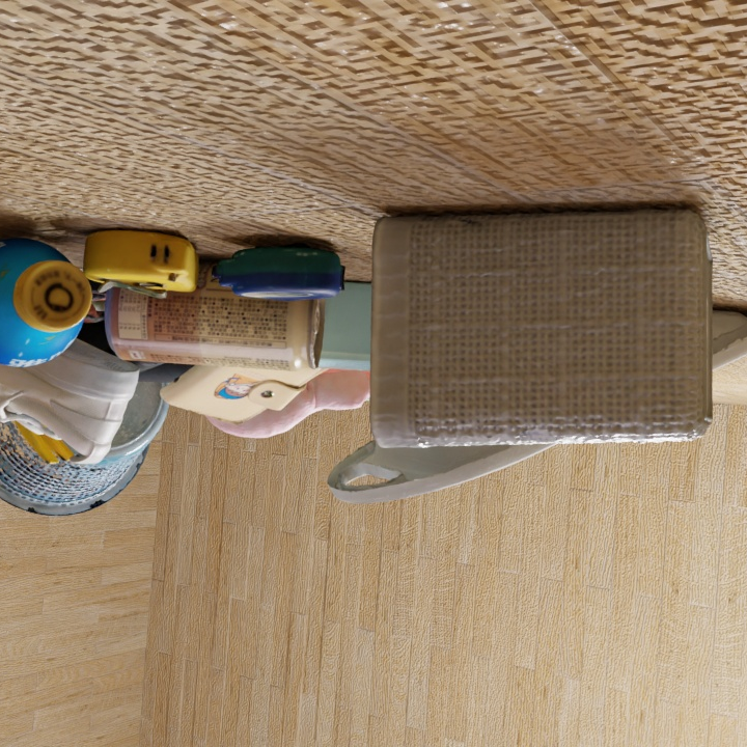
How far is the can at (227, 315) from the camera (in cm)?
53.2
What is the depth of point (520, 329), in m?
0.324
